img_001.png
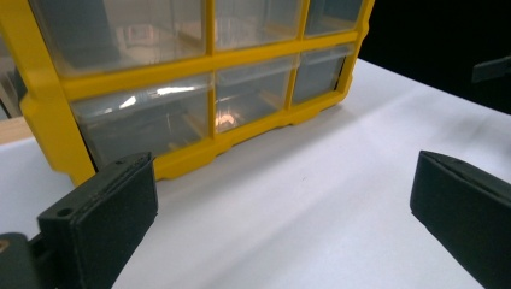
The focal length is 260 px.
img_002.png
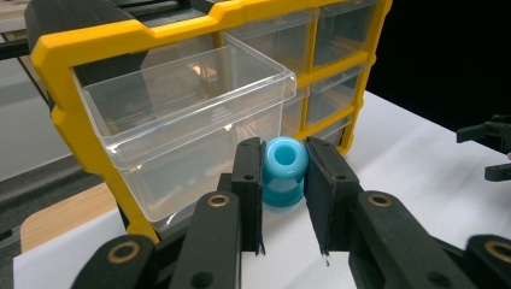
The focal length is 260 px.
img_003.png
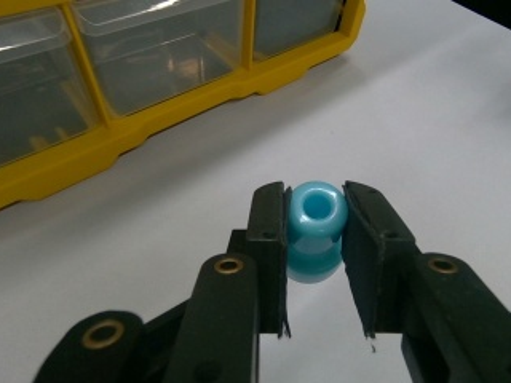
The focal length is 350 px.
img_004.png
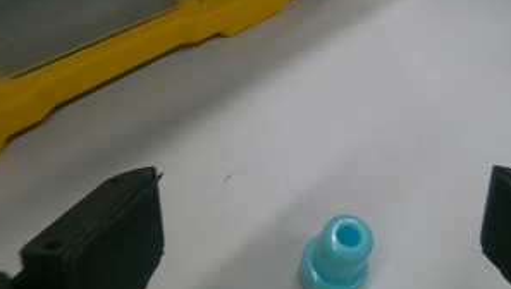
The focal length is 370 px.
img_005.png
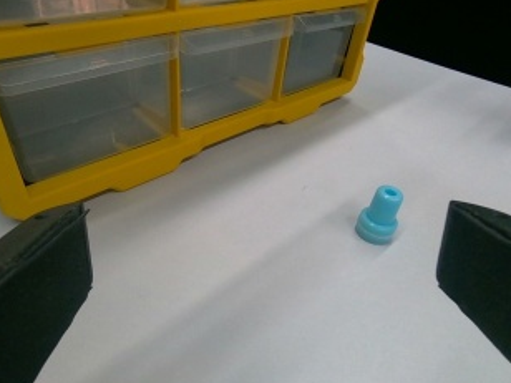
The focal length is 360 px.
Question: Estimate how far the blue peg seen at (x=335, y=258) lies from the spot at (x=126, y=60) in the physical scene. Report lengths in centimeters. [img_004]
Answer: 15.1 centimeters

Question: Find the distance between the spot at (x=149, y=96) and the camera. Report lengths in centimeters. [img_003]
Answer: 24.9 centimeters

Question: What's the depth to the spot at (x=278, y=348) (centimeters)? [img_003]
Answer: 18.5 centimeters

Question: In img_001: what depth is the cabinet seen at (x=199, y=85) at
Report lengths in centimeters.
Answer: 23.7 centimeters

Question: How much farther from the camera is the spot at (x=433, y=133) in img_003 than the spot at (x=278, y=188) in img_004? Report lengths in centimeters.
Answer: 12.3 centimeters

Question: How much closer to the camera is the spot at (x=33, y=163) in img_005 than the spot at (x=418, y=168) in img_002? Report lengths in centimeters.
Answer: 27.8 centimeters

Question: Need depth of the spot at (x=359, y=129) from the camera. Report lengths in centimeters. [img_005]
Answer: 39.2 centimeters

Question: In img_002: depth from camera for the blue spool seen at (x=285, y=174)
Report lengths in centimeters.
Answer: 9.5 centimeters

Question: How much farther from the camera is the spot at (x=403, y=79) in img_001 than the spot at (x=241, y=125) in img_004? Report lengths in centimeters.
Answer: 36.8 centimeters

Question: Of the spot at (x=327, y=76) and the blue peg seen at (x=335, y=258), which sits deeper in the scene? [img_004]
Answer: The spot at (x=327, y=76)

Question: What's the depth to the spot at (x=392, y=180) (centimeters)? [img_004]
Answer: 17.9 centimeters

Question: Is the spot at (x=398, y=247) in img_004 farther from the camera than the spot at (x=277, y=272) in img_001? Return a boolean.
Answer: False

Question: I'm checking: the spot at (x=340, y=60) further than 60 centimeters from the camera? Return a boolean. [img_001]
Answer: False

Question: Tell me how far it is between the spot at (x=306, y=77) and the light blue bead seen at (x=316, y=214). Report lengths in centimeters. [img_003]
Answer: 26.2 centimeters

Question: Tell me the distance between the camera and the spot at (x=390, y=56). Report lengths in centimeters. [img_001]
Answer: 96.5 centimeters

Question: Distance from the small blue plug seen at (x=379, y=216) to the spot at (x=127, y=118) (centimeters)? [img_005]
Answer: 18.9 centimeters

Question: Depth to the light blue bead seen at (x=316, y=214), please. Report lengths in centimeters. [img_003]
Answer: 10.0 centimeters

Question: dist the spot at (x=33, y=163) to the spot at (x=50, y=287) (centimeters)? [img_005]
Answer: 18.4 centimeters

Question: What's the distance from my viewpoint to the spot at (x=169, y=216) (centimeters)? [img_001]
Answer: 24.0 centimeters

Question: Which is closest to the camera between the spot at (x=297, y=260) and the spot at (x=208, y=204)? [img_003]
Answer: The spot at (x=297, y=260)

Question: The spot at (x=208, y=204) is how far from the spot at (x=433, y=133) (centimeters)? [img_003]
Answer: 20.9 centimeters

